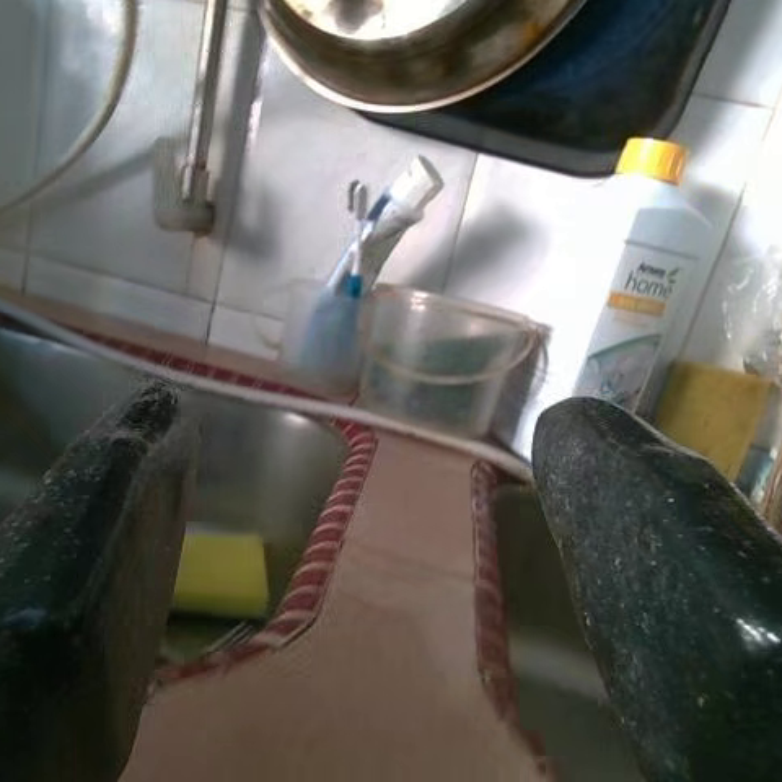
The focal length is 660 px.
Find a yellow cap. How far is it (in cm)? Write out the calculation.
Pixel: (657, 158)
Endpoints: (623, 153), (685, 165)
Size in the image = √((685 − 623)² + (165 − 153)²) = 63 px
Physical size ≈ 3.9 cm
Depth = focal length × physical size / size in the image = 660 × 3.9 / 63 = 40.9 cm
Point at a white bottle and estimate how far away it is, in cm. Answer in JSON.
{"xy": [667, 235], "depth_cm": 41.7}
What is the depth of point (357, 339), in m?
0.491
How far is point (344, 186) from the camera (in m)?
0.544
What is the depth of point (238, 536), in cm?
51.9
